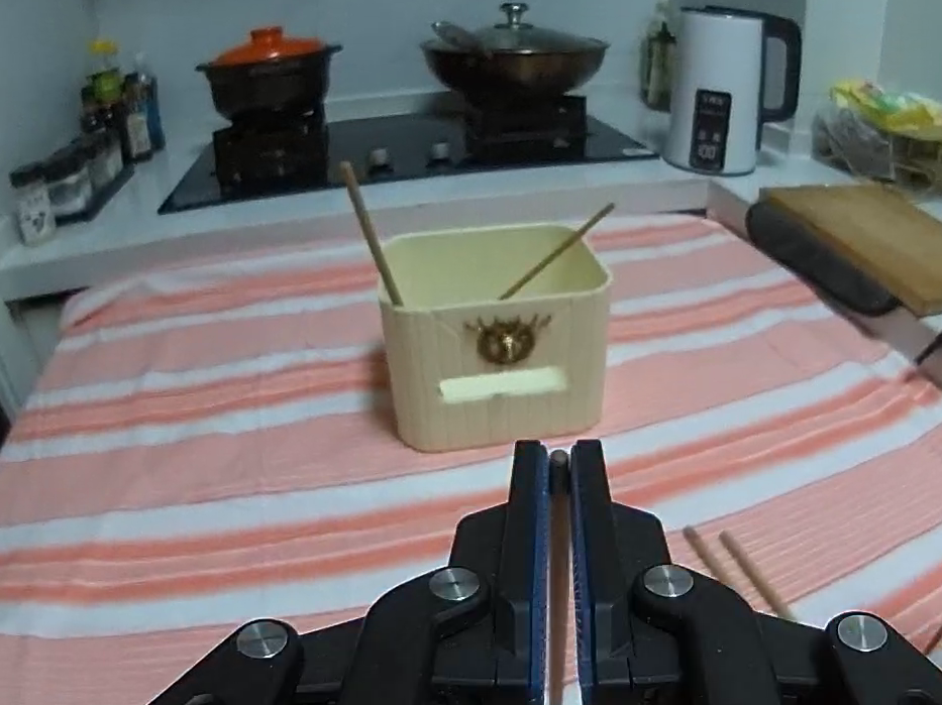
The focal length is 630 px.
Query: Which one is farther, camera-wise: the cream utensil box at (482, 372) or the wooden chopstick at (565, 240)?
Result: The wooden chopstick is farther.
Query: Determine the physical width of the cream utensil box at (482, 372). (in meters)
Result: About 0.154 m, judging by the image.
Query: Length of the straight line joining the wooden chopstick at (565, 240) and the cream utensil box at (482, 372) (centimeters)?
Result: Best guess: 15.4 cm.
